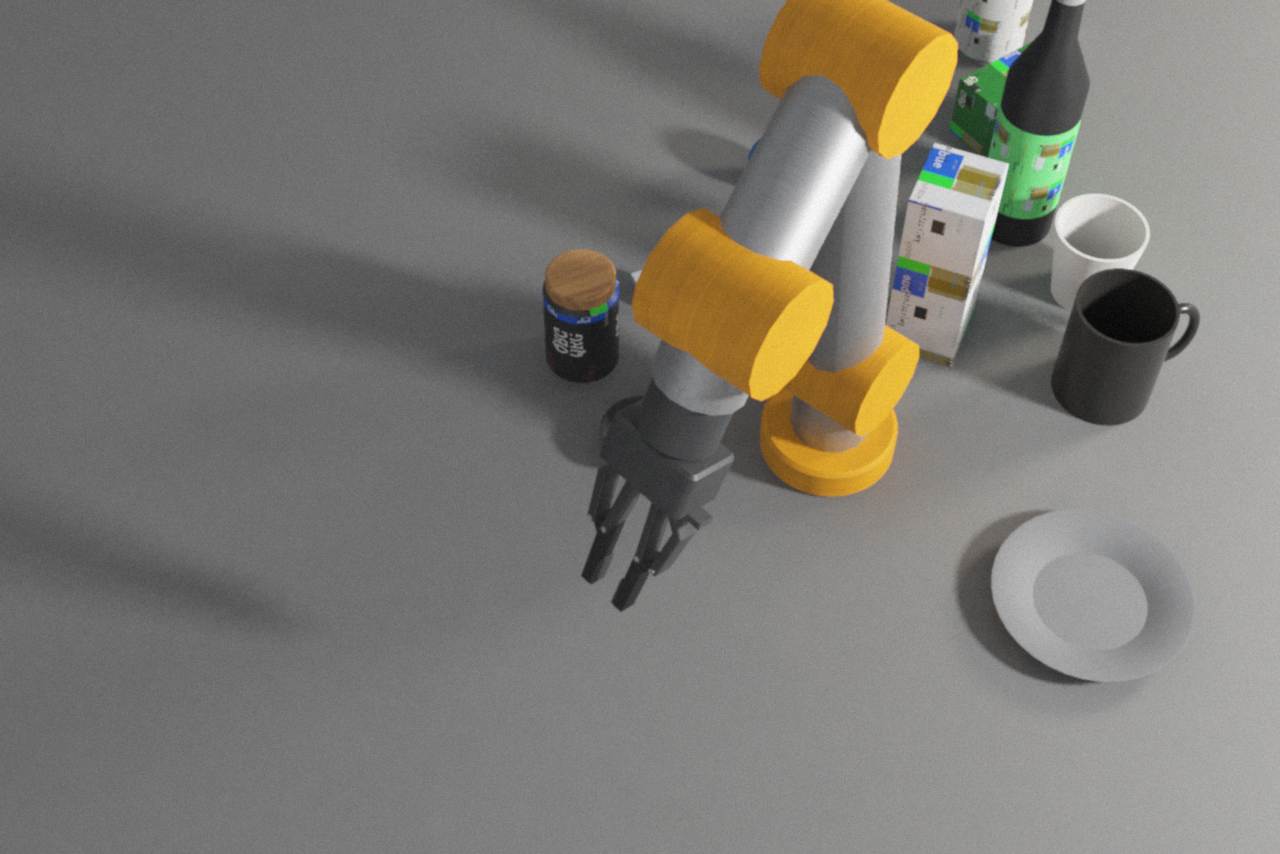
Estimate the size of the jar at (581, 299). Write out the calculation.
True span ≈ 12.7 cm
Endpoints: (581, 249), (581, 382)
Span in the image = 382 - 249 = 133 px
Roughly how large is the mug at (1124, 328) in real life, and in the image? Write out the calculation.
True span ≈ 14.2 cm
Endpoints: (1068, 411), (1158, 280)
Span in the image = √((1158 - 1068)² + (411 - 280)²) = 159 px
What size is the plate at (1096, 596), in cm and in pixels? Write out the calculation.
True span ≈ 17.0 cm
Endpoints: (998, 554), (1189, 636)
Span in the image = √((1189 - 998)² + (636 - 554)²) = 208 px
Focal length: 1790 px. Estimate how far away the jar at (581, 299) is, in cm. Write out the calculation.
Depth = focal length × true span / span in the image = 1790 × 12.7 / 133 = 170.9 cm
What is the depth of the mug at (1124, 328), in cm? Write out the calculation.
Depth = focal length × true span / span in the image = 1790 × 14.2 / 159 = 159.9 cm
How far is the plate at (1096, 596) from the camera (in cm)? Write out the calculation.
Depth = focal length × true span / span in the image = 1790 × 17.0 / 208 = 146.3 cm
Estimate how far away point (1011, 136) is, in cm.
167.7
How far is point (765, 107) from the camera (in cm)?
189.7
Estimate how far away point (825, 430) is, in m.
1.55
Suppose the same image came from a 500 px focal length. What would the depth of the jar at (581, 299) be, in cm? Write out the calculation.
Depth = focal length × true span / span in the image = 500 × 12.7 / 133 = 47.7 cm
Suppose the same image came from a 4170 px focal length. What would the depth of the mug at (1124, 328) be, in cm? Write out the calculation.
Depth = focal length × true span / span in the image = 4170 × 14.2 / 159 = 372.4 cm
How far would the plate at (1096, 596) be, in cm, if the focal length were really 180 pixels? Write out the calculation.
Depth = focal length × true span / span in the image = 180 × 17.0 / 208 = 14.7 cm
